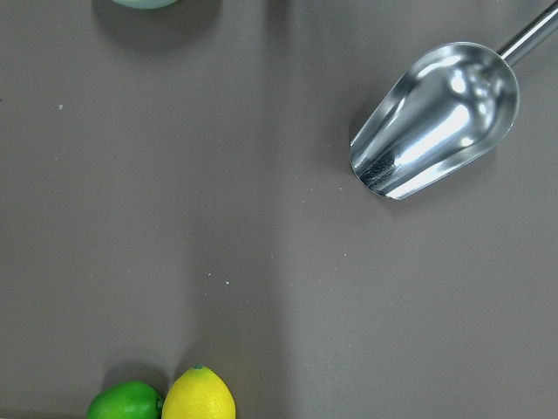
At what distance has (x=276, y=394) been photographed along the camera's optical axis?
38.9 centimetres

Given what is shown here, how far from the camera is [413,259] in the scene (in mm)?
376

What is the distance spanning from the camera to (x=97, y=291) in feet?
1.334

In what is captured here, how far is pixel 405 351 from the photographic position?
0.377m

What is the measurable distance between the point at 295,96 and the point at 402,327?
241 millimetres

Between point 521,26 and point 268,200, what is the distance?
282mm

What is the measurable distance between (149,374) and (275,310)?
0.143 meters

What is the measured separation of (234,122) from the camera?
0.393 metres

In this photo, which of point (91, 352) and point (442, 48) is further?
point (91, 352)

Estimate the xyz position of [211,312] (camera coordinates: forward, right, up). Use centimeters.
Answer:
(39.5, -6.7, -10.2)

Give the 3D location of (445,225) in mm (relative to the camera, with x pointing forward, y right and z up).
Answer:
(373, 153, -16)

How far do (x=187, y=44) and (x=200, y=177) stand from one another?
0.132 meters

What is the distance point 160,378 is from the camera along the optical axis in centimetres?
40.0

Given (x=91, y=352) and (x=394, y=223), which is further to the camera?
(x=91, y=352)

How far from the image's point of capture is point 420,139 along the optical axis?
13.93 inches

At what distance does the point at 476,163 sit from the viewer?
1.215 ft

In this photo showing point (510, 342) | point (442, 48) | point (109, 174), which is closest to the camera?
point (442, 48)

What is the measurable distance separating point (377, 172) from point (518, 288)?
0.166 m

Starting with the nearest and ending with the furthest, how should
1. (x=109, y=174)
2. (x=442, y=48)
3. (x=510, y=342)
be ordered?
(x=442, y=48) < (x=510, y=342) < (x=109, y=174)

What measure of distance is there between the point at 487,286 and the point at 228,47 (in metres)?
0.333

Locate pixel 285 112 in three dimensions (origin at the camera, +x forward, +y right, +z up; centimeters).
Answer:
(38.8, 0.5, 9.2)

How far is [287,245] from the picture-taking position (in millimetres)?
388

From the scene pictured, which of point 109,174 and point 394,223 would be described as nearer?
point 394,223
